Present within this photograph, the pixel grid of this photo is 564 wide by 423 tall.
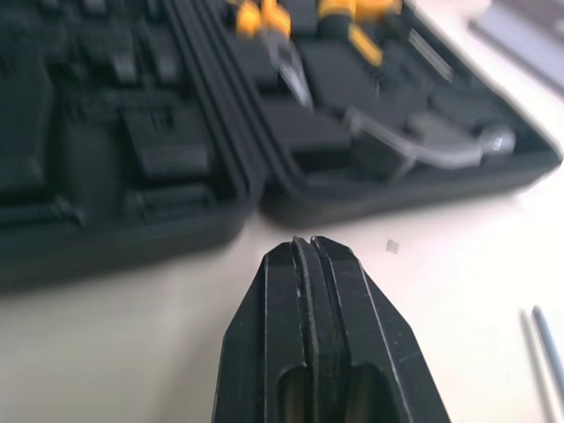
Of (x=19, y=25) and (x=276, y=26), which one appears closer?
(x=19, y=25)

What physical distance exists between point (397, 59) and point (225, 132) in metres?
0.150

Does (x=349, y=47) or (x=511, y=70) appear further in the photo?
(x=511, y=70)

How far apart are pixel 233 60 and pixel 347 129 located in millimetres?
68

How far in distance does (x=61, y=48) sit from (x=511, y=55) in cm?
41.9

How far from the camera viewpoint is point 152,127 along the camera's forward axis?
13.8 centimetres

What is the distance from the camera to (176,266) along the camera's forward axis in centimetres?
12.1

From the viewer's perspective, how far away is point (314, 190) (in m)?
0.134

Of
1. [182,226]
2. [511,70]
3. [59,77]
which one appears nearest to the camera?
[182,226]

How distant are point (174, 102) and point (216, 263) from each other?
0.074 m

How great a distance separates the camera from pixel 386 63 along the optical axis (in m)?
0.218

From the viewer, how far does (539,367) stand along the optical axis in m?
0.141

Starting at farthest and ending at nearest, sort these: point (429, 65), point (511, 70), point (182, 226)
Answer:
point (511, 70) > point (429, 65) > point (182, 226)

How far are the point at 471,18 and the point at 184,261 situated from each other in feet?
1.415

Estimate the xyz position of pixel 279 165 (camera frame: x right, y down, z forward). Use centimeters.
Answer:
(-0.1, -1.8, 13.9)

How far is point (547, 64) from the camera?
0.346 meters

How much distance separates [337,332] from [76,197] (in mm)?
97

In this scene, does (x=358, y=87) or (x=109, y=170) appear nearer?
(x=109, y=170)

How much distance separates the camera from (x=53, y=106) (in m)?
0.130

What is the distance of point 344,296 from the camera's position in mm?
65

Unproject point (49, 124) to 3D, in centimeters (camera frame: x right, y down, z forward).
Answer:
(-8.5, -3.1, 12.5)

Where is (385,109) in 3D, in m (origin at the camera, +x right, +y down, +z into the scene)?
(0.055, -0.053, 0.183)

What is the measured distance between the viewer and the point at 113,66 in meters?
0.152
